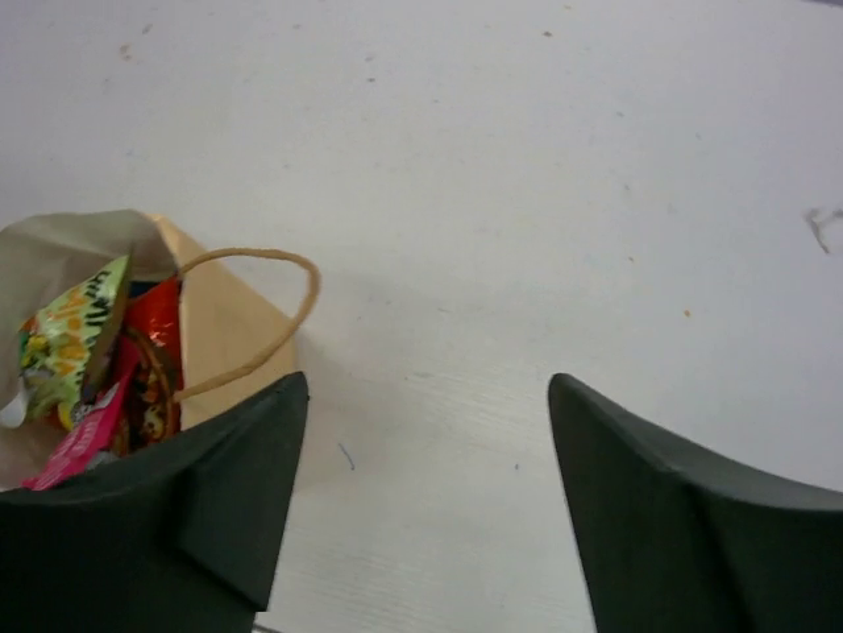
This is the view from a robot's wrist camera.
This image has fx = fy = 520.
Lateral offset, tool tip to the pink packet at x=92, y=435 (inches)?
left: 5.5
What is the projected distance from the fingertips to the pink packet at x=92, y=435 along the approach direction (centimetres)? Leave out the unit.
2.0
